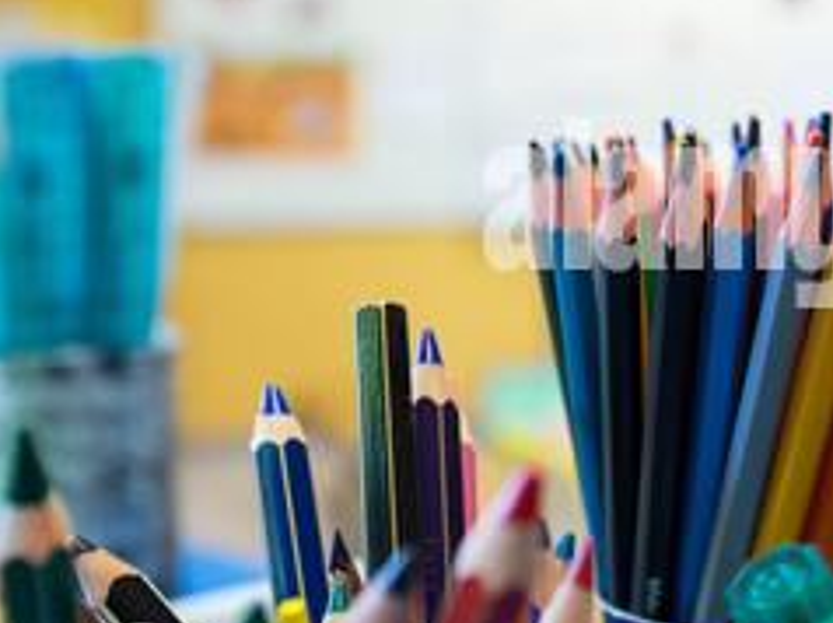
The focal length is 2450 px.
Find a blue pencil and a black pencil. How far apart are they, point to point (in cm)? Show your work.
Blue pencil: pixel (761, 400), depth ≈ 41.8 cm
Black pencil: pixel (670, 386), depth ≈ 42.6 cm
Gap across the image ≈ 1.6 cm
Depth gap = 42.6 − 41.8 = 0.8 cm
Total distance = √(gap across the image² + depth gap²) = √(1.6² + 0.8²) = 1.8 cm
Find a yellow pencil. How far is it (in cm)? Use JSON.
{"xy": [824, 369], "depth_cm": 41.8}
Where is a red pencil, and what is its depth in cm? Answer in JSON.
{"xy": [477, 617], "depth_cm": 35.3}
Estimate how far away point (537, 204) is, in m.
0.435
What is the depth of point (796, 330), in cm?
41.6
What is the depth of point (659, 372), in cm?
42.6
